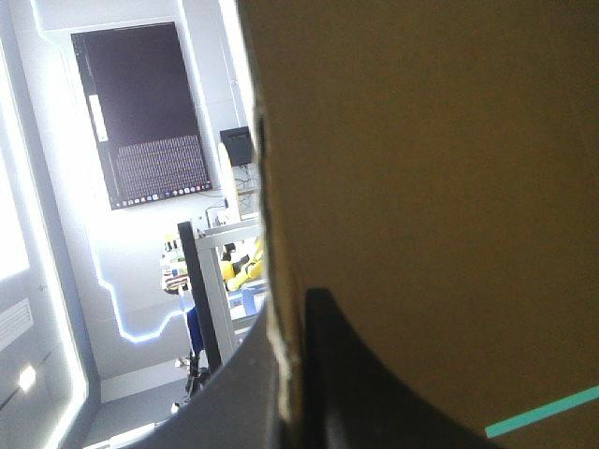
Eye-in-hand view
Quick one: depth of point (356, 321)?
0.17 meters

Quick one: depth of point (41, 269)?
4.62 meters

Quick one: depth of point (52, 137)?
5.00 meters

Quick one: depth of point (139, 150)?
5.15 meters

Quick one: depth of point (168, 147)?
5.21 meters

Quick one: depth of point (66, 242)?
5.04 meters

